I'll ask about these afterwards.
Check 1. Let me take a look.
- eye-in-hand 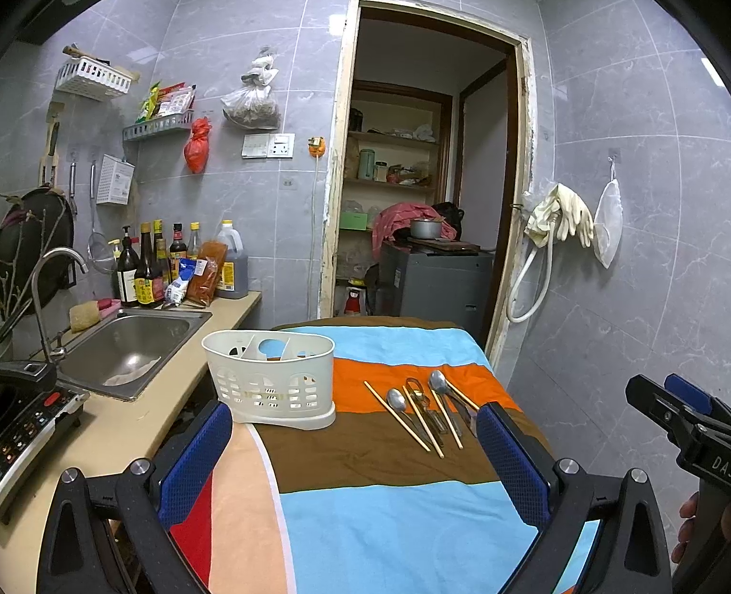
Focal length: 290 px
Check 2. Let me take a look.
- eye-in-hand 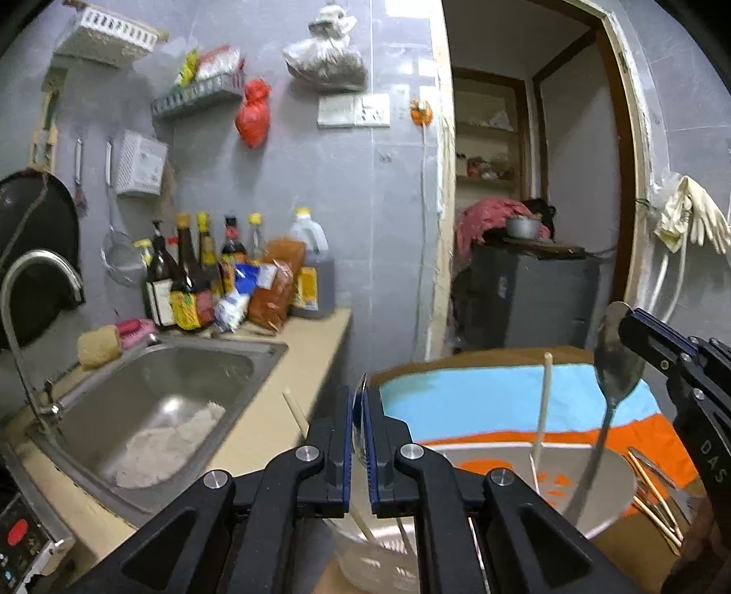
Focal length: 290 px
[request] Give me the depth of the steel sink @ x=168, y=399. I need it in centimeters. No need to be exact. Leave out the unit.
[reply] 51
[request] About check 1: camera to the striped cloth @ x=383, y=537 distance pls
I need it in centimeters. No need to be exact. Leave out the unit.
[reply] 22
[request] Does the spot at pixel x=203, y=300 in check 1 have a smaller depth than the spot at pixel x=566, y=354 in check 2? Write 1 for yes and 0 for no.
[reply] 0
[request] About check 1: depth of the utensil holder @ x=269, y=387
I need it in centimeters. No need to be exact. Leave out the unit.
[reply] 36
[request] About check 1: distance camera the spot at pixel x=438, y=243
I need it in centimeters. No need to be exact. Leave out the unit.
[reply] 152
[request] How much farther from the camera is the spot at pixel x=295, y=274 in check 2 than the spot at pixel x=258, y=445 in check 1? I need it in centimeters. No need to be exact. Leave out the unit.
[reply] 28
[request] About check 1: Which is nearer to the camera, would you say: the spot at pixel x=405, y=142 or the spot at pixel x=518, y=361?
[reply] spot at pixel x=518, y=361
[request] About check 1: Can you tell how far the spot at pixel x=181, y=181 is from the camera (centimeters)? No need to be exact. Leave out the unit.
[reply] 83
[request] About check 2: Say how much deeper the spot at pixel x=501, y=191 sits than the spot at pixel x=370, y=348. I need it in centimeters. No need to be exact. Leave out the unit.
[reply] 107
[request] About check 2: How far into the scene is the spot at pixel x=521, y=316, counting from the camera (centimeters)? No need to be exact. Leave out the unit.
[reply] 108
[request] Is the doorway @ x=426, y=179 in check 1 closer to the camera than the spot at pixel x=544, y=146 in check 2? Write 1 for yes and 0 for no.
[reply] 0
